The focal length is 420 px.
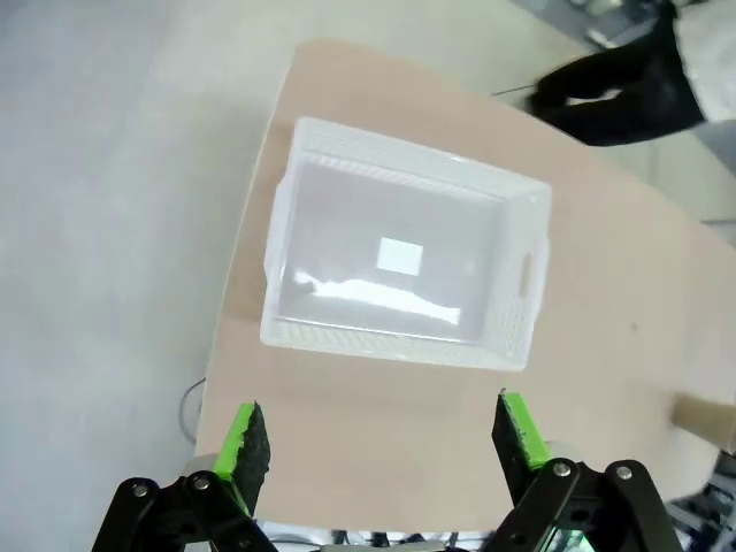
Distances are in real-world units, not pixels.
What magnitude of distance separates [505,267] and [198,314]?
1.01 m

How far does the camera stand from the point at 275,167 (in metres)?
0.43

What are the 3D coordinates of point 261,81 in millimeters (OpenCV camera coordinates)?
(-348, -659, 1229)

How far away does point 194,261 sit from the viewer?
3.974ft

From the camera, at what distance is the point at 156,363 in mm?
1196

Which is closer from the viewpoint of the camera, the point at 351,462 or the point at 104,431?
the point at 351,462

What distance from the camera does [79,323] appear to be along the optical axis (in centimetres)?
112.0

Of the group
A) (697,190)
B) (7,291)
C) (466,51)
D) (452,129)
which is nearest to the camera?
(452,129)

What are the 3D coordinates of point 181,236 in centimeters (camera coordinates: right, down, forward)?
(-57.6, -14.1, 119.5)

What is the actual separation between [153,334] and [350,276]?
99.5 cm

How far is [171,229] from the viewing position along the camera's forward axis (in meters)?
1.19

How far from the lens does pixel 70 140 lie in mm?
1067

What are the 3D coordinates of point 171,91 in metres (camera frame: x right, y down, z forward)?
(-0.635, -0.617, 1.150)

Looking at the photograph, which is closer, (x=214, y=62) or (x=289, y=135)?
(x=289, y=135)

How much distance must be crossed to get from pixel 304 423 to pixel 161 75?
1237mm

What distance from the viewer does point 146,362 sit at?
1.19m

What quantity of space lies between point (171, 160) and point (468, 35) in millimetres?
1212

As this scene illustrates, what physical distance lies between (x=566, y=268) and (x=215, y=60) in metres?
1.24

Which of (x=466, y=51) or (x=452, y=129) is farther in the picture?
(x=466, y=51)

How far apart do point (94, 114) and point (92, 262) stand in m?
0.49

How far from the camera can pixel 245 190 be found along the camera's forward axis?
124.0 centimetres

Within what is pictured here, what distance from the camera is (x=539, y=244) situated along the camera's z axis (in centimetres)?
44.1

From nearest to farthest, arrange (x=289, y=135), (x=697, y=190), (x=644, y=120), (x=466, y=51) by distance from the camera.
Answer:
(x=289, y=135), (x=644, y=120), (x=466, y=51), (x=697, y=190)
